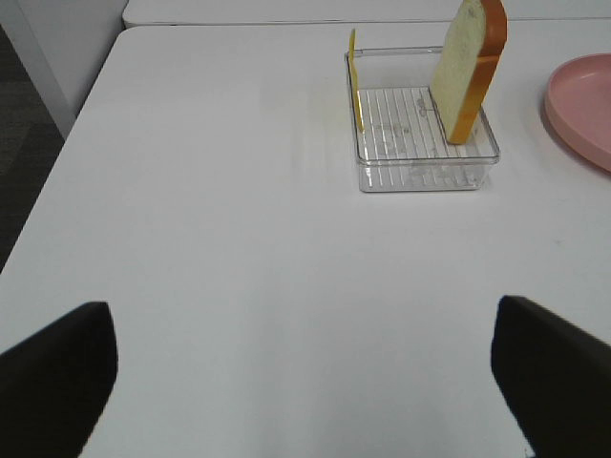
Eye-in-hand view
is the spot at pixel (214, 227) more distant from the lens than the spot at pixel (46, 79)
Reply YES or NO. NO.
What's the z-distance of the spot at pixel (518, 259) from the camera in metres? That's 0.423 m.
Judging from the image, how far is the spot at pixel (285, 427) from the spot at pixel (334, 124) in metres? 0.333 m
